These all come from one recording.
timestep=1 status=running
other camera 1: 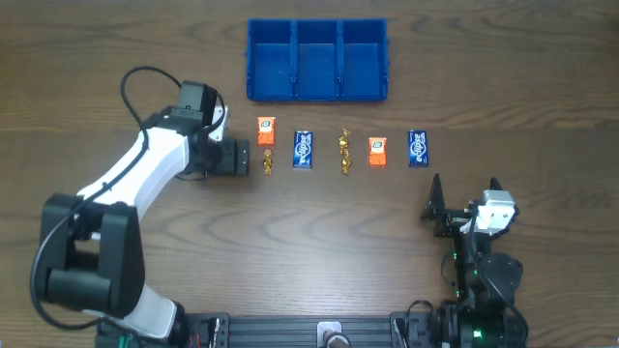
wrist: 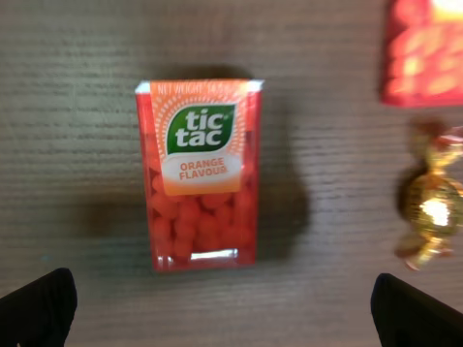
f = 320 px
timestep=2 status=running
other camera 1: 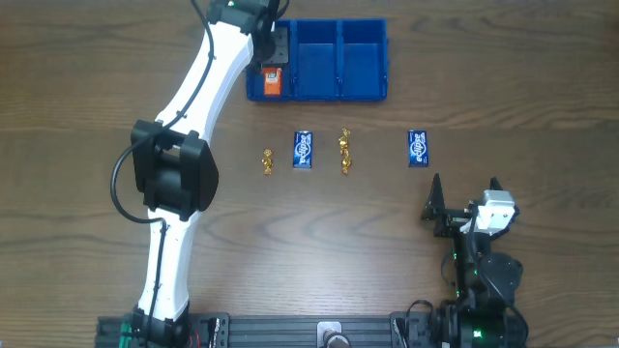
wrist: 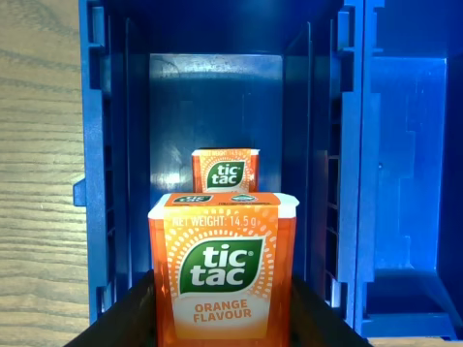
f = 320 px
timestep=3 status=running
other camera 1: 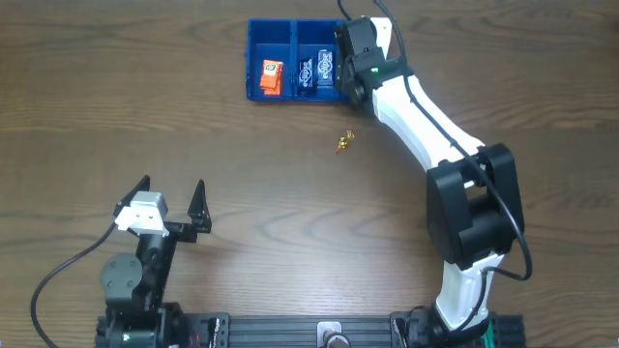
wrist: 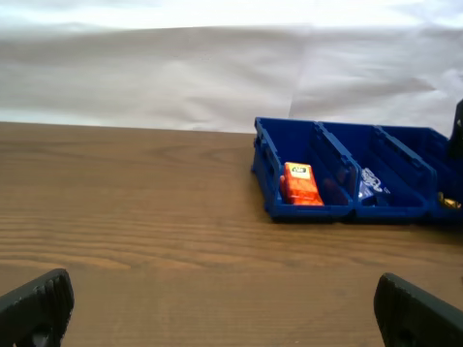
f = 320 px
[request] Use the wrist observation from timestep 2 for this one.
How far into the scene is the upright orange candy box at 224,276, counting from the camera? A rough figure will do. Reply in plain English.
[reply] The upright orange candy box at 224,276 is at a depth of 8 centimetres.
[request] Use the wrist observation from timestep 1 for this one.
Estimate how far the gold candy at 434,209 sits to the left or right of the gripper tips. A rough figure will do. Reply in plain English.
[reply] The side offset from the fingertips to the gold candy at 434,209 works out to 8 centimetres to the right.
